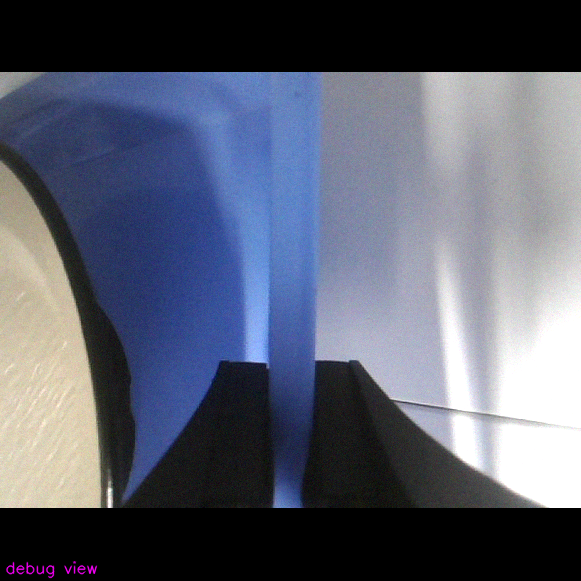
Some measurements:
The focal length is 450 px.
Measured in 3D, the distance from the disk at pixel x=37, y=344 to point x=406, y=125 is 17.3 cm.
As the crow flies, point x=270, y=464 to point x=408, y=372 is 13.9 cm.
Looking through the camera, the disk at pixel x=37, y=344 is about 17.9 cm away.
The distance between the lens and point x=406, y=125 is 18.7 cm.
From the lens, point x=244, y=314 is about 19.3 cm away.
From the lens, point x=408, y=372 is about 20.0 cm away.
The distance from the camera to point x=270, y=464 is 7.3 cm.
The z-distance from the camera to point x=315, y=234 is 8.3 cm.
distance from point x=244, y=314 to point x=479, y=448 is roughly 11.0 cm
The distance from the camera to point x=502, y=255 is 17.0 cm.
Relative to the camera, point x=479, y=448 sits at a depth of 18.2 cm.
